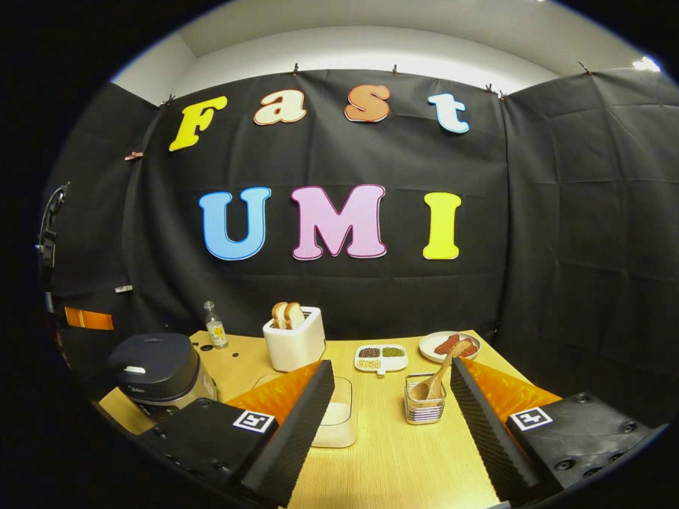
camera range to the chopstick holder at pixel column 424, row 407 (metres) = 0.347
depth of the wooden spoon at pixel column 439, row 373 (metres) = 0.385
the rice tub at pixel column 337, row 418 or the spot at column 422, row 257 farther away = spot at column 422, row 257
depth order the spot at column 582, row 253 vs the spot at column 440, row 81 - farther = spot at column 440, row 81
